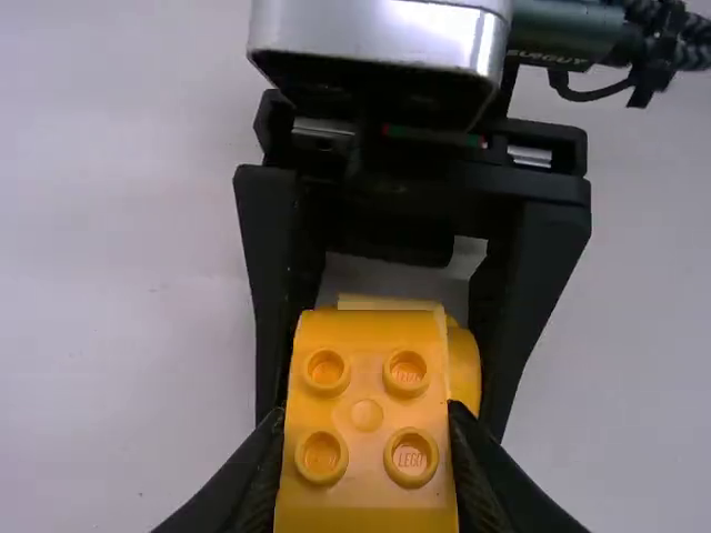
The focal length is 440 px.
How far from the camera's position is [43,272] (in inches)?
6.79

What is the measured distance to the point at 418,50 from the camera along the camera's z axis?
0.235 ft

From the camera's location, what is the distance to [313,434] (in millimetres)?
80

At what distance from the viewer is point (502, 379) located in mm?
119

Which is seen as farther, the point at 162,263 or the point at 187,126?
the point at 187,126

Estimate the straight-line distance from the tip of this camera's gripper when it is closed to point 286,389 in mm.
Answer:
39

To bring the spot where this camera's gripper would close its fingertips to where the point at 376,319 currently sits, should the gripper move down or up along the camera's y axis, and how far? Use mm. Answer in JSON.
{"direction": "up", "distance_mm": 23}

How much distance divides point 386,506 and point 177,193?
176 mm

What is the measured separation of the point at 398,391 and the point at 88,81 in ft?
0.907

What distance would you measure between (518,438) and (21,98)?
11.93 inches

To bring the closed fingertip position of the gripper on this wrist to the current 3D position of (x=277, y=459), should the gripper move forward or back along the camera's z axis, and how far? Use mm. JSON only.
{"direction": "back", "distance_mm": 20}

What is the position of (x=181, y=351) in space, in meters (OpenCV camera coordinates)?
(-0.067, 0.029, 0.157)

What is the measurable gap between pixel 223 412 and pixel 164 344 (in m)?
0.035

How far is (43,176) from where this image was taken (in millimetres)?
205

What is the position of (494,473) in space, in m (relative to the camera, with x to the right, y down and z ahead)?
(0.019, 0.030, 0.063)

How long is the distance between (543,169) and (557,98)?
18.6cm

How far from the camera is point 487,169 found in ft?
0.395

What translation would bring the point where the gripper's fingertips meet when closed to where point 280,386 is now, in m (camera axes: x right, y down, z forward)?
(-0.025, -0.001, 0.030)

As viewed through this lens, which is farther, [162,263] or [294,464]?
[162,263]

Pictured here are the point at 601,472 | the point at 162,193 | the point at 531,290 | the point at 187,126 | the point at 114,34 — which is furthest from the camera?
the point at 114,34

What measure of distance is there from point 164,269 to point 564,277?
0.149m

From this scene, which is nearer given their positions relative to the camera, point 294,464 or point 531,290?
point 294,464

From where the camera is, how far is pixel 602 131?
0.859 ft

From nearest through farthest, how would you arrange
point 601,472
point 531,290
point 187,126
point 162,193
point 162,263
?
1. point 531,290
2. point 601,472
3. point 162,263
4. point 162,193
5. point 187,126

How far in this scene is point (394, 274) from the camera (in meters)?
0.184

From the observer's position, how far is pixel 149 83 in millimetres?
258

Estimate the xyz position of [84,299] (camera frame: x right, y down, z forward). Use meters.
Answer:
(-0.109, 0.011, 0.167)
